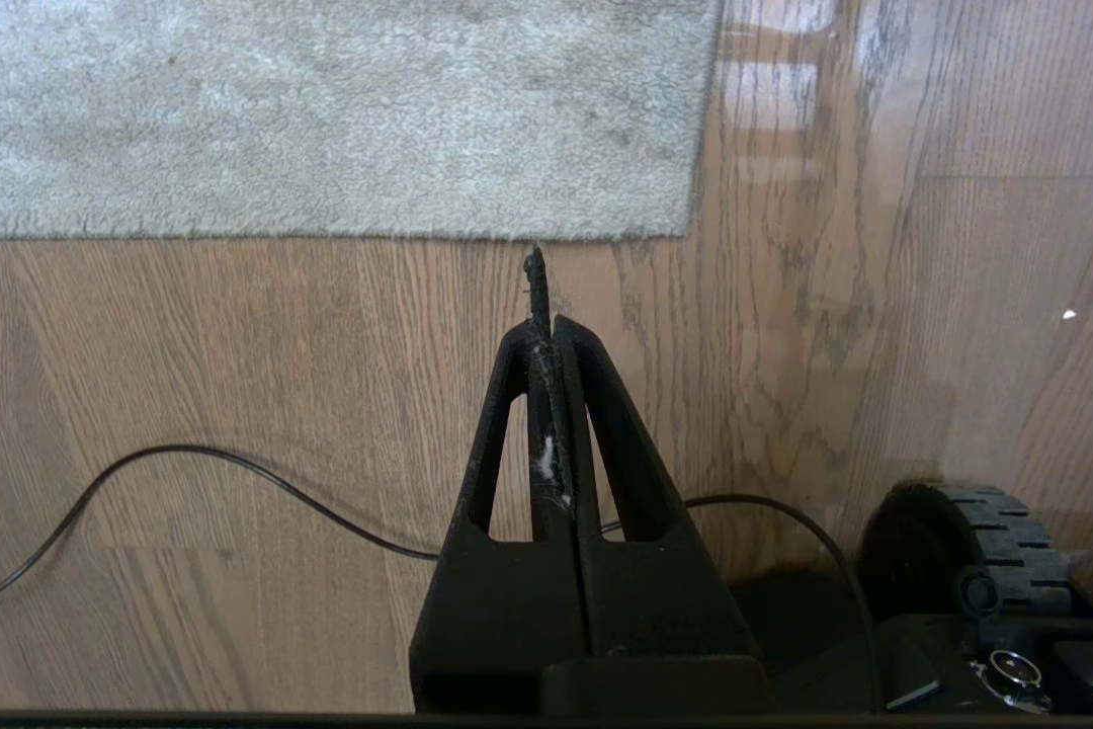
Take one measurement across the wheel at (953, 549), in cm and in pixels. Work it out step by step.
Actual size ≈ 13.6 cm
Edge pixels: (860, 551), (1052, 548)
Apparent size = √((1052 − 860)² + (551 − 548)²) = 192 px
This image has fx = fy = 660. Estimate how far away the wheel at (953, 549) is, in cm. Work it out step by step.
Depth = focal length × actual size / apparent size = 660 × 13.6 / 192 = 46.8 cm
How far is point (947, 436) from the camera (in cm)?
51.3
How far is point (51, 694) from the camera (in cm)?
66.1
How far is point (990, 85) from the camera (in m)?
0.409
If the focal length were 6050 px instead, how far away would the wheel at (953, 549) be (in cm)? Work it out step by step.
Depth = focal length × actual size / apparent size = 6050 × 13.6 / 192 = 428.5 cm
